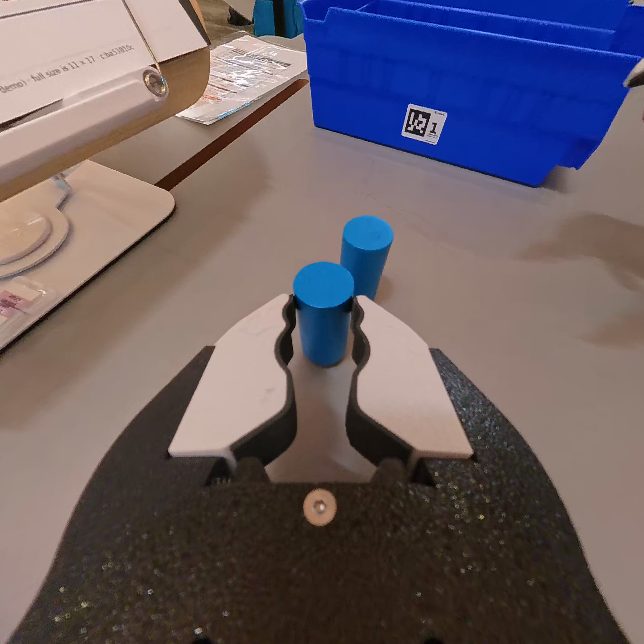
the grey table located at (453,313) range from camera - 20.1 centimeters
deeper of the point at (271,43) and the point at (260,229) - The point at (271,43)
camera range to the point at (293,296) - 12.4 centimeters
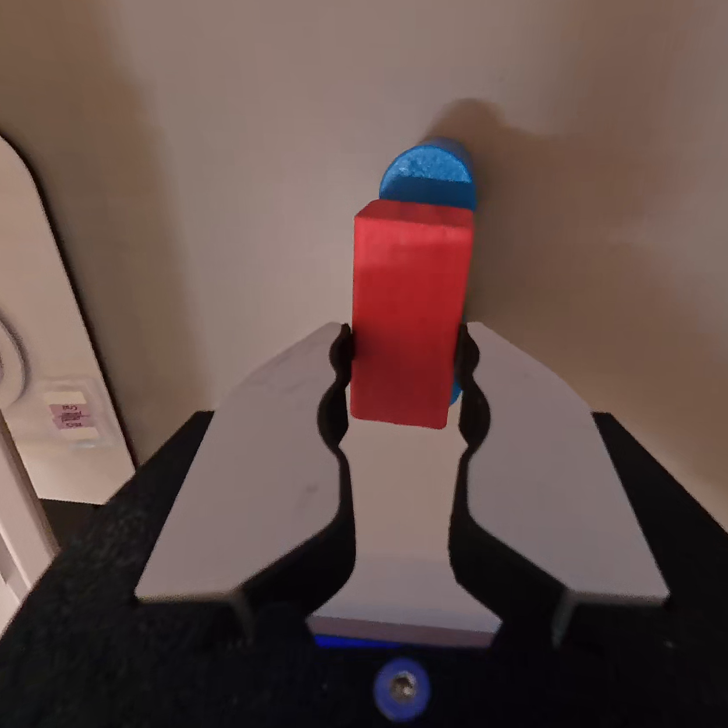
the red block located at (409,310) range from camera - 12.4 centimeters
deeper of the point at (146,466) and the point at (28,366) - The point at (28,366)
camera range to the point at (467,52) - 17.1 centimeters
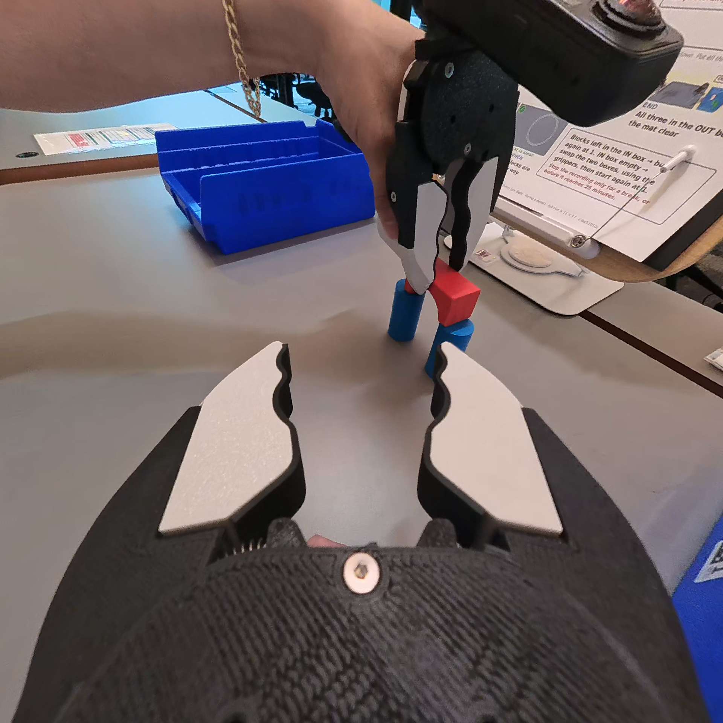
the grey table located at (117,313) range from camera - 33.1 centimeters
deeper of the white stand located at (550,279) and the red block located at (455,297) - The white stand
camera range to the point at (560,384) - 30.2 centimeters
